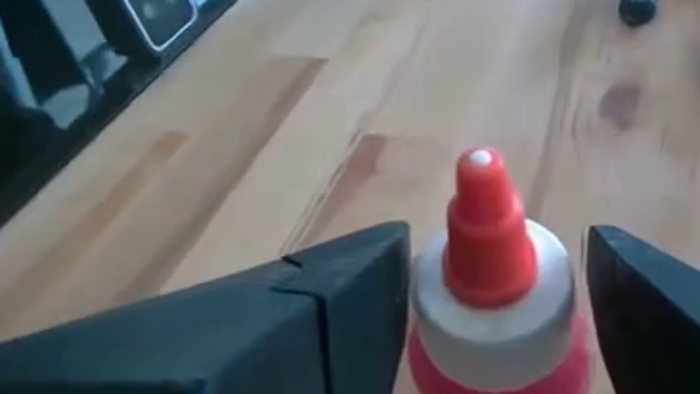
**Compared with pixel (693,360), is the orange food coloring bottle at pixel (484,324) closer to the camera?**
no

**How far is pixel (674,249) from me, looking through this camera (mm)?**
204 mm

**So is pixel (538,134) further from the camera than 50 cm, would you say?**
no

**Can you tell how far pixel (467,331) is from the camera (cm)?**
9.6 cm

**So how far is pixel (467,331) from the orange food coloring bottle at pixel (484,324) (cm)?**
0.3 cm

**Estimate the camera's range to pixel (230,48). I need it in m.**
0.368 m

